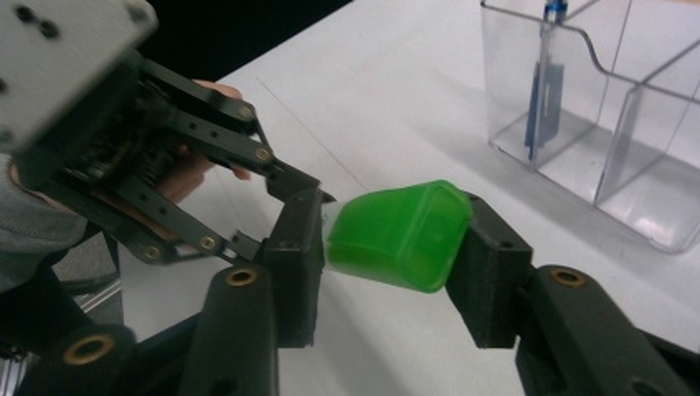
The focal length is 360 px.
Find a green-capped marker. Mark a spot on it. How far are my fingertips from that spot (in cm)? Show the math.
Where the fingertips would meet: at (377, 218), depth ≈ 11.2 cm
Green-capped marker: at (397, 230), depth ≈ 8.2 cm
Forward = object depth − fingertip depth = 8.2 − 11.2 = -3.0 cm
Right of the fingertips ≈ 0.2 cm
Down from the fingertips ≈ 0.1 cm
Total distance = √(forward² + right² + down²) = √((-3.0)² + 0.2² + 0.1²) = 3.0 cm
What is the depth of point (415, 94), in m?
0.321
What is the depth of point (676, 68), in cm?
15.1
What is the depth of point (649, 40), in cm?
18.2
